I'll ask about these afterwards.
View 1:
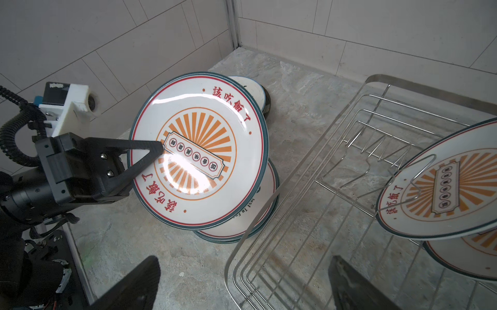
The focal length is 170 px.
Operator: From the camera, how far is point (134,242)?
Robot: 0.341 metres.
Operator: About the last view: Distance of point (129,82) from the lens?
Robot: 0.516 metres.
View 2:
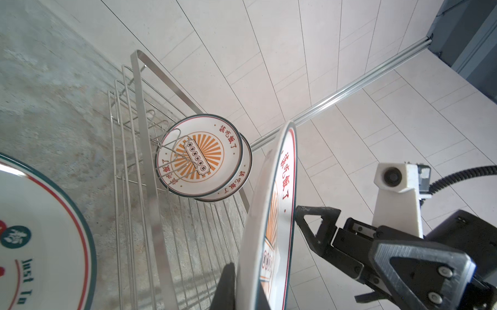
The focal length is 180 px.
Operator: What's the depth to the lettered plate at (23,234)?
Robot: 0.142 metres.
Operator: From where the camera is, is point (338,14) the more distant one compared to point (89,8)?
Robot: Yes.
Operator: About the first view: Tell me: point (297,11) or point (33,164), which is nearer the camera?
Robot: Point (33,164).
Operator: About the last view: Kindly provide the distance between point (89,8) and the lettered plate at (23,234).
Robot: 0.425 metres.
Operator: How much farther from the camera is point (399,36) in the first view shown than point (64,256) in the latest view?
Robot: 0.222 metres.
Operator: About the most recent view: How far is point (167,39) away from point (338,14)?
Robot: 0.506 metres.
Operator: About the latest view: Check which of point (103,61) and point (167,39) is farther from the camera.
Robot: Point (167,39).
